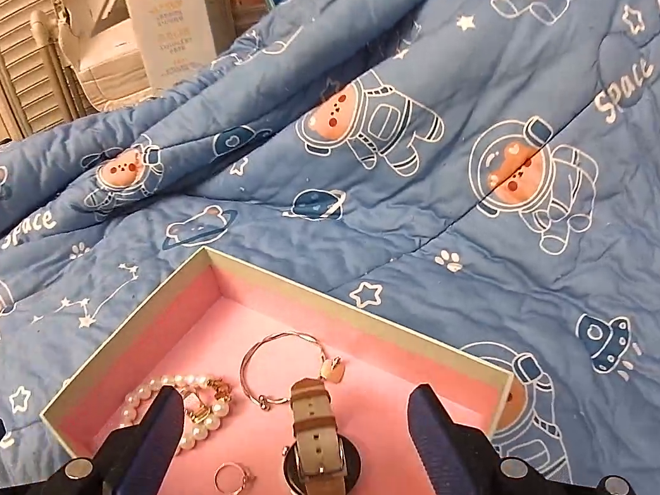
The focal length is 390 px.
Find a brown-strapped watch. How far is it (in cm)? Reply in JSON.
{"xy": [317, 445], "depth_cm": 14.6}
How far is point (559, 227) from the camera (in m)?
0.23
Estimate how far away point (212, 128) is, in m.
0.31
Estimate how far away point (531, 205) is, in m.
0.24
